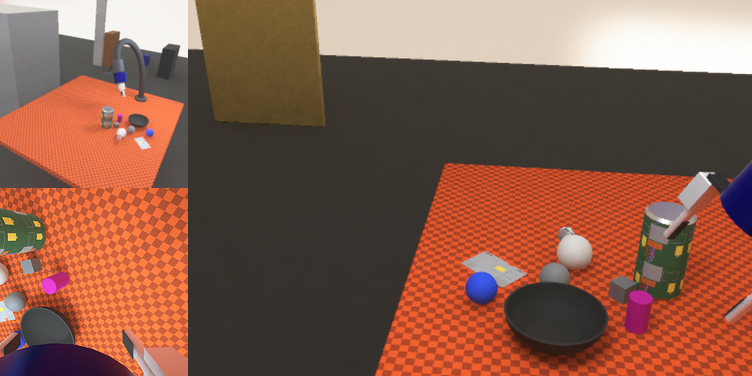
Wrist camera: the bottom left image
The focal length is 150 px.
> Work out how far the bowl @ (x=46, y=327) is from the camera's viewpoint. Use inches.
Its depth is about 13.0 inches.
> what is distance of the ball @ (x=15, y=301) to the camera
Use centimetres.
Looks like 29.4 centimetres.
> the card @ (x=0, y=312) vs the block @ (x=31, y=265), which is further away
the card
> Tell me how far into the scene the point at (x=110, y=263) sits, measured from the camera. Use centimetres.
It's about 24.7 centimetres away.
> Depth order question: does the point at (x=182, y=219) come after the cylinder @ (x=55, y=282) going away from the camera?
No
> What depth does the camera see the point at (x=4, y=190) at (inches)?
Estimated at 10.7 inches.
